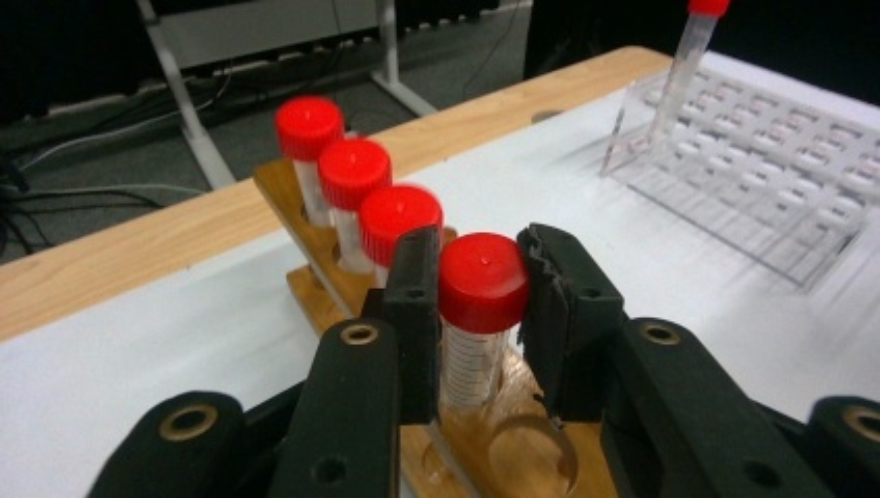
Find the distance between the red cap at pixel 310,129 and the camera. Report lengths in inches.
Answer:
6 inches
